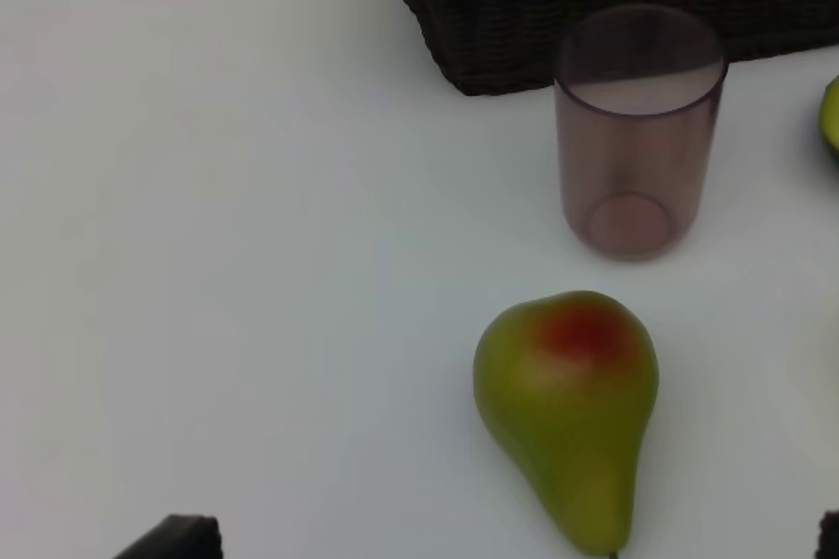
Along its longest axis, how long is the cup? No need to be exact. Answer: Somewhere around 4 inches.
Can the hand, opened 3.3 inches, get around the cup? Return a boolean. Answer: True
